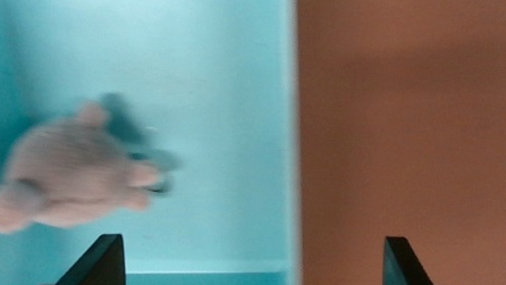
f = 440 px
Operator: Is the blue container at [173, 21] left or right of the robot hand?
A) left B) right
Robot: A)
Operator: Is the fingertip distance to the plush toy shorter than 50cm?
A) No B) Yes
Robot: B)
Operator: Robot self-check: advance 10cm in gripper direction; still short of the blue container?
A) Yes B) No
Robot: A)
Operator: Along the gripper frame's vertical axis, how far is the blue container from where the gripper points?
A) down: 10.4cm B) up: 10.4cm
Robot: B)
